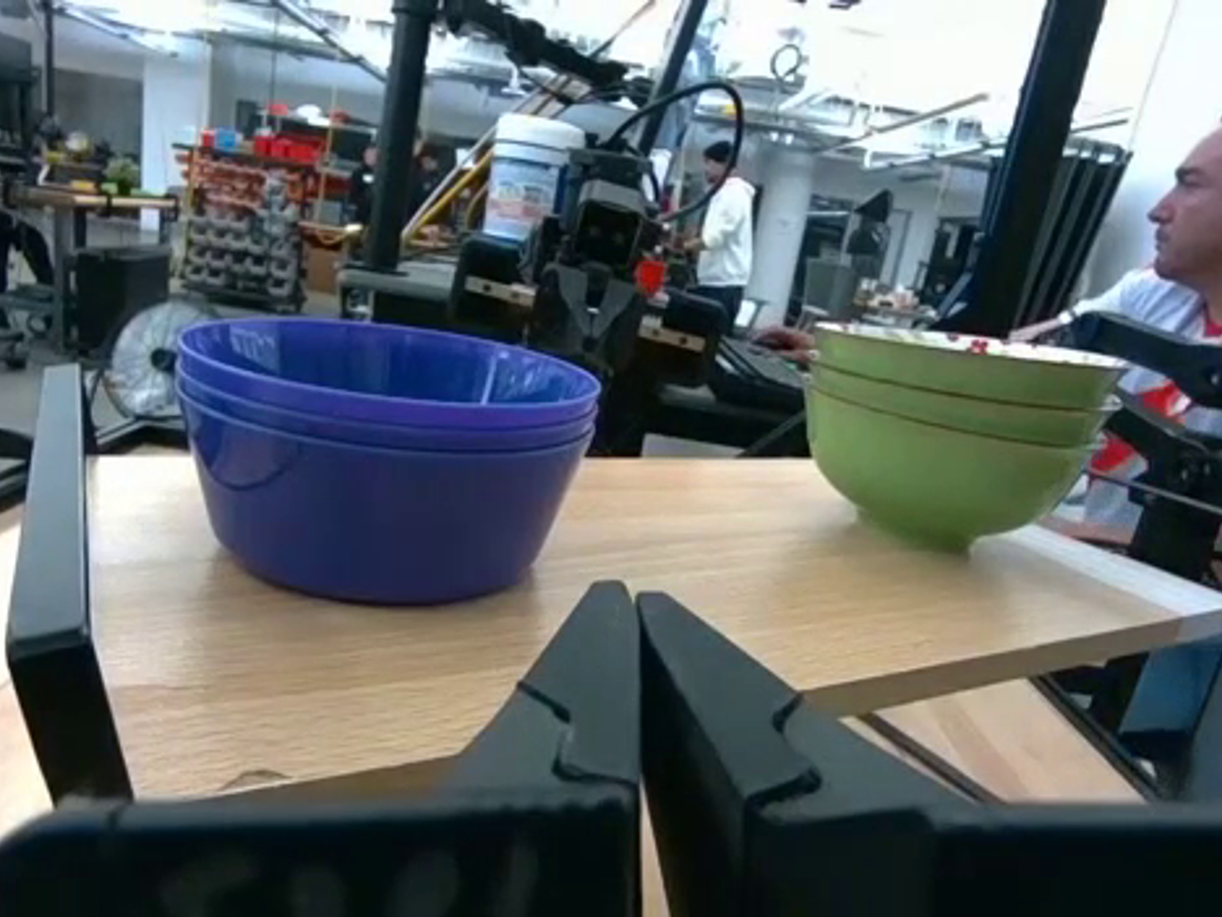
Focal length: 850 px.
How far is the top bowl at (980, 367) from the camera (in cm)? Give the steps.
Physical span ≈ 11.6 cm
Opposite edges: (819, 343), (1111, 386)
Span in pixels = sqrt((1111 - 819)^2 + (386 - 343)^2) = 295 px
Depth = focal length * physical span / span in pixels = 850 * 11.6 / 295 = 33.4 cm
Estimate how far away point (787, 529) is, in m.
0.359
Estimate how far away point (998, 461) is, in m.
0.335
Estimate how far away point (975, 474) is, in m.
0.343
